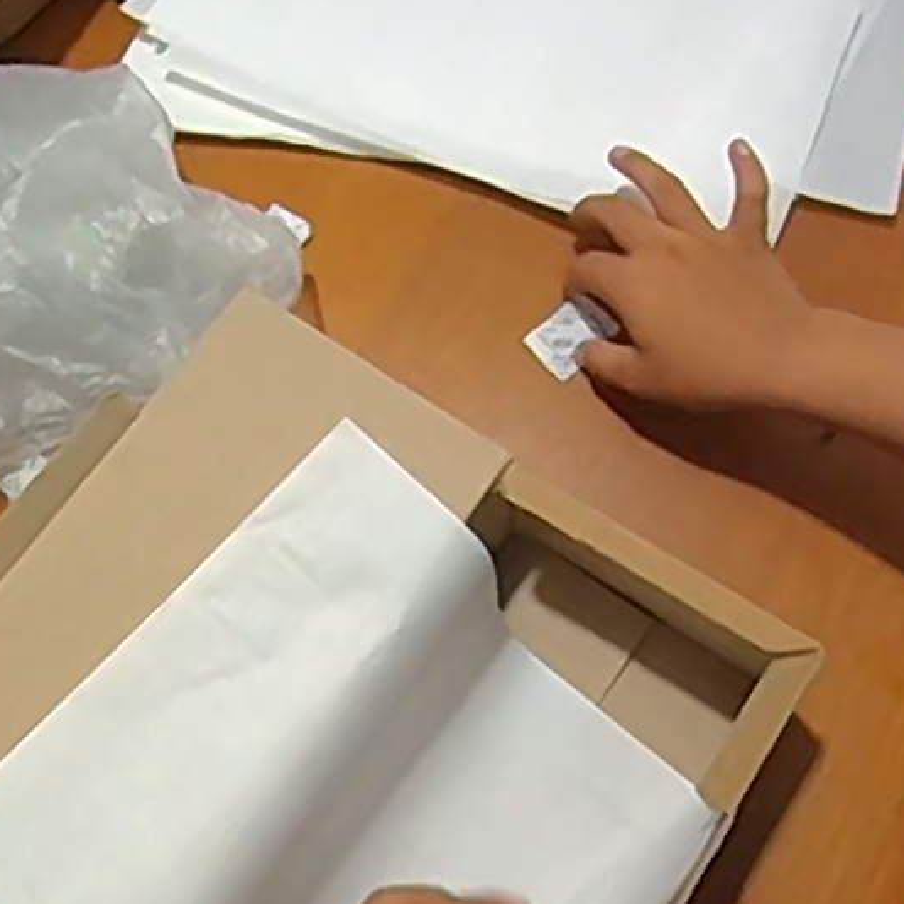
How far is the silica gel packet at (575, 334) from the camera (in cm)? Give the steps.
Endpoints: (541, 364), (601, 307)
Physical size ≈ 4.1 cm
Size in the image = √((601 - 541)² + (364 - 307)²) = 83 px
Focal length ≈ 1200 px
Depth = focal length · physical size / size in the image = 1200 · 4.1 / 83 = 59.3 cm
